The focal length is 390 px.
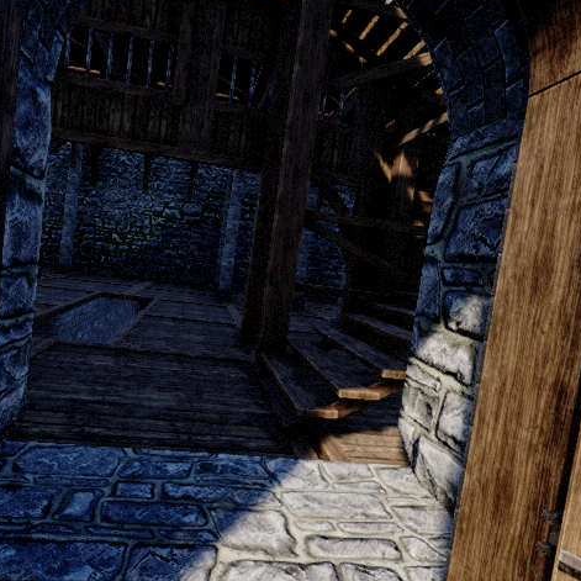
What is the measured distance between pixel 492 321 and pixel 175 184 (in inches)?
707

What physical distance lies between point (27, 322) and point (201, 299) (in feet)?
34.1

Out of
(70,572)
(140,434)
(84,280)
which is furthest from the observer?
(84,280)

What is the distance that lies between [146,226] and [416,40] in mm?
14314

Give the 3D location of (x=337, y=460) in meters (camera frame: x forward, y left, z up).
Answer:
(3.05, -0.33, -1.28)

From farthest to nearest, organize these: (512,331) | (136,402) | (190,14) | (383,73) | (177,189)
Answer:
1. (177,189)
2. (190,14)
3. (383,73)
4. (136,402)
5. (512,331)

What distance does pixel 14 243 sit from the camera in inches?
83.7

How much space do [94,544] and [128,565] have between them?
0.70ft

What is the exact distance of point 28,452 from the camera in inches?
93.8

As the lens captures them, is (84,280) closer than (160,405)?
No

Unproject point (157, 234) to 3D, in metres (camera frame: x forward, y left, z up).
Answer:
(17.67, 6.25, 2.59)

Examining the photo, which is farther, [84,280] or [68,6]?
[84,280]

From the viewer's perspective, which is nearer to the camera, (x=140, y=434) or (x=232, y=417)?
(x=140, y=434)

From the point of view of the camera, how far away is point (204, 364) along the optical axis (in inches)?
204

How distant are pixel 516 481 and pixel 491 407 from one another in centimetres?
24

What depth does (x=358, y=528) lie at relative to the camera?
7.46ft

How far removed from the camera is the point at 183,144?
647 cm

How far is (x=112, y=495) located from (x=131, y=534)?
13.5 inches

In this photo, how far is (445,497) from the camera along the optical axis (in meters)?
2.64

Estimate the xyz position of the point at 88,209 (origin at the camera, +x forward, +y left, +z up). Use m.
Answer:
(16.86, 9.19, 3.69)

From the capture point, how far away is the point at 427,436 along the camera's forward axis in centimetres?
288

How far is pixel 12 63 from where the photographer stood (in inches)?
41.5

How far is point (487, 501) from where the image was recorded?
57.2 inches
